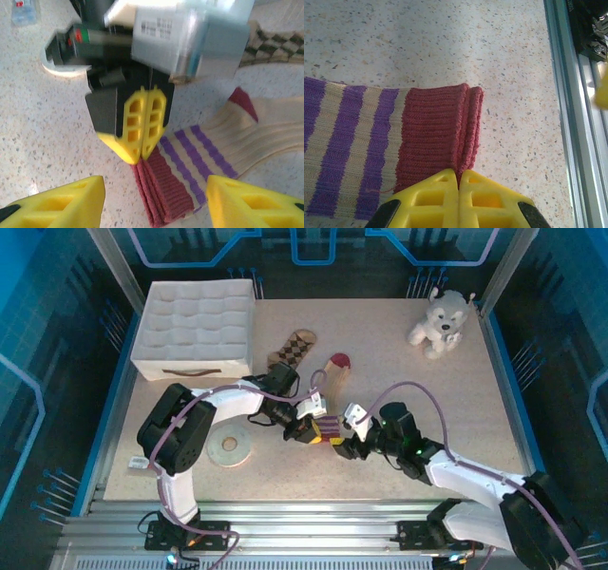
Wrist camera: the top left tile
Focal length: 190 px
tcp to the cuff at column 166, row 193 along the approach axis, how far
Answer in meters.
0.044 m.
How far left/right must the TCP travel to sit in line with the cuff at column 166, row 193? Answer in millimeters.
Right by 10 mm.
